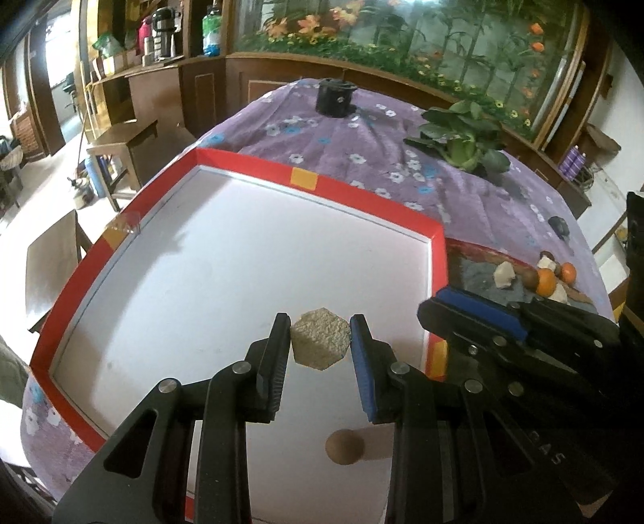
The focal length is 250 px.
Point (x=381, y=309) sits 0.175m from the camera.
Point (x=382, y=219) sits 0.226m from the camera.
Measured from the camera, the closer of point (x=409, y=406) and point (x=296, y=437) is point (x=409, y=406).
